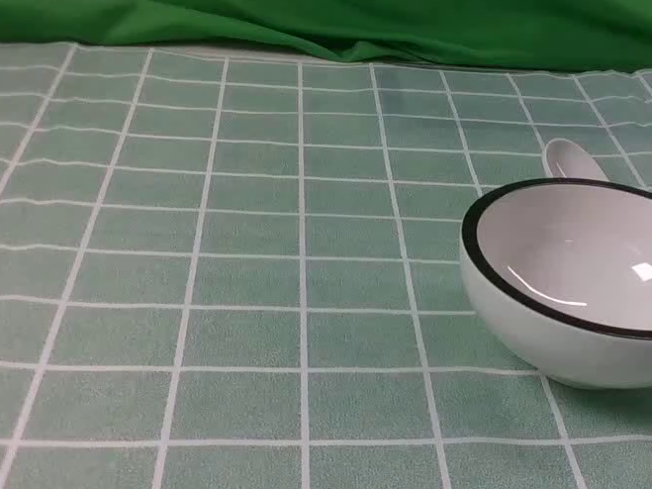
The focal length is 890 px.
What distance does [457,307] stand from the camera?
383mm

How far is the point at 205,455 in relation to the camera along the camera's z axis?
11.99 inches

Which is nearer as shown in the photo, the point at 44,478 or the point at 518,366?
the point at 44,478

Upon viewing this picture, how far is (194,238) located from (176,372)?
0.094 m

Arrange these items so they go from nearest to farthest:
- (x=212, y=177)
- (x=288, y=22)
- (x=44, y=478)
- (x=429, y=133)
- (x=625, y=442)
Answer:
(x=44, y=478), (x=625, y=442), (x=212, y=177), (x=429, y=133), (x=288, y=22)

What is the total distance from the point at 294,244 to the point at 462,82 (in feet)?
0.760

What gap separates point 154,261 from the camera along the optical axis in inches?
15.78

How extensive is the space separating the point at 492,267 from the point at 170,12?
0.364 metres

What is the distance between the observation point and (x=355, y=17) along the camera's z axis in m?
0.616

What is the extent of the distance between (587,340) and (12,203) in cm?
27.5

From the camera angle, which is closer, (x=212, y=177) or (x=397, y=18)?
(x=212, y=177)

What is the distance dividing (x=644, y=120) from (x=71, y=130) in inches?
13.53

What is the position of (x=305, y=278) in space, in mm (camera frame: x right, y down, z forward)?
(-9, 15, 396)

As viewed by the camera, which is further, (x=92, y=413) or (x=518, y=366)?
(x=518, y=366)

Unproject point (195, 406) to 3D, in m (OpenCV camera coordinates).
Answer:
(-0.046, 0.058, 0.325)

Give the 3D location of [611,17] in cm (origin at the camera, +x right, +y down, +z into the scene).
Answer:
(19.9, -15.9, 61.5)

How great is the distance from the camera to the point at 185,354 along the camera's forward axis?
13.75 inches

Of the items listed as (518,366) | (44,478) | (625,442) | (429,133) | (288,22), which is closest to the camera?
(44,478)

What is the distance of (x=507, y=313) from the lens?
306 mm

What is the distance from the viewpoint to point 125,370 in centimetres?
34.0

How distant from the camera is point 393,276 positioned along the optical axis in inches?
15.80

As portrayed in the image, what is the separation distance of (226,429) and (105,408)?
0.043 m

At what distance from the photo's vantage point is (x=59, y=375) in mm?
335
